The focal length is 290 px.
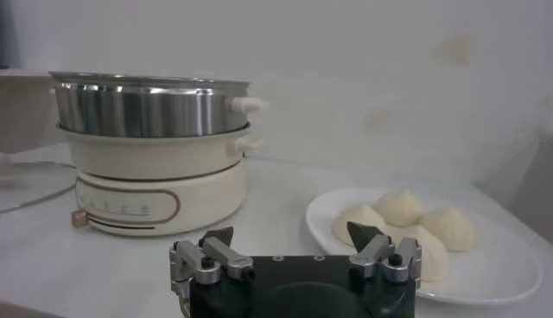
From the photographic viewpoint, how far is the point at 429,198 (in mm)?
599

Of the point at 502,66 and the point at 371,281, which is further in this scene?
the point at 502,66

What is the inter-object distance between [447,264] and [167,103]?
0.399m

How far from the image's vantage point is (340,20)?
66.9 cm

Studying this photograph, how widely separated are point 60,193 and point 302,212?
1.560 ft

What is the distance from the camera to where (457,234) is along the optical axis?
418mm

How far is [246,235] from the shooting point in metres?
0.439

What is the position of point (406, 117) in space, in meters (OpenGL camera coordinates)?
(0.322, 0.116, -0.714)

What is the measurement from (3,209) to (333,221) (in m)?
0.562

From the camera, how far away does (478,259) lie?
0.389 meters

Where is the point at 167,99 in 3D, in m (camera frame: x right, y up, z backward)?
(-0.140, 0.081, -0.355)

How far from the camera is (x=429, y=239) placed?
0.362 meters

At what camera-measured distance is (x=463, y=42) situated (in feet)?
2.095

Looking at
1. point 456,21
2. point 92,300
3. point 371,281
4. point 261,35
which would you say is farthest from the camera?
point 261,35

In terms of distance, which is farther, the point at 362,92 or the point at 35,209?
the point at 362,92

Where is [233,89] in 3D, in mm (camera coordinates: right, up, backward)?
(-66, 110, -419)

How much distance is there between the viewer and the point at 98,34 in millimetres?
858

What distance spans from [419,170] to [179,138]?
2.056ft

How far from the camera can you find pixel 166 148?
0.372 m

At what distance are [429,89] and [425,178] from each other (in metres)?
0.224

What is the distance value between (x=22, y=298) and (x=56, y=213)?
0.209m

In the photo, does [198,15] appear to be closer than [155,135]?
No

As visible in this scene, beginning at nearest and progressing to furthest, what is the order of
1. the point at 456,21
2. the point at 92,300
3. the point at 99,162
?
the point at 92,300 < the point at 99,162 < the point at 456,21
